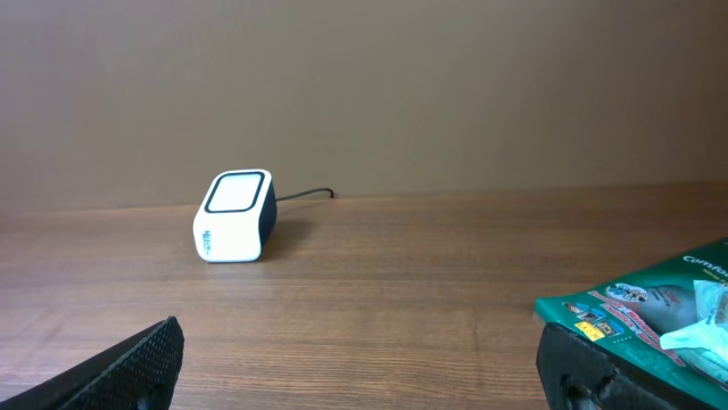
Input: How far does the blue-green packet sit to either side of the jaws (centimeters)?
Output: The off-center distance of the blue-green packet from the gripper centerline is 24.9 centimetres to the right.
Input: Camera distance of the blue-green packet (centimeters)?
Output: Seen from the camera, the blue-green packet lies at a depth of 33.2 centimetres.
